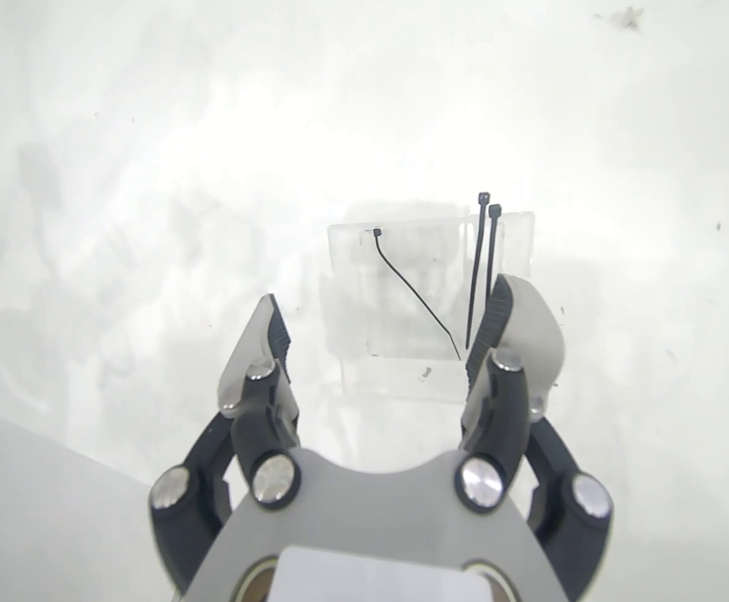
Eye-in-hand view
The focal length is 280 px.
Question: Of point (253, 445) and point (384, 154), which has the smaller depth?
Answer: Point (253, 445).

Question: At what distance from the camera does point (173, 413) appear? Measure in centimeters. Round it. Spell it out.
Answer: Twenty-four centimetres.

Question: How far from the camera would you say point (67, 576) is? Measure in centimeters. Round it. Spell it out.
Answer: Thirty-six centimetres.

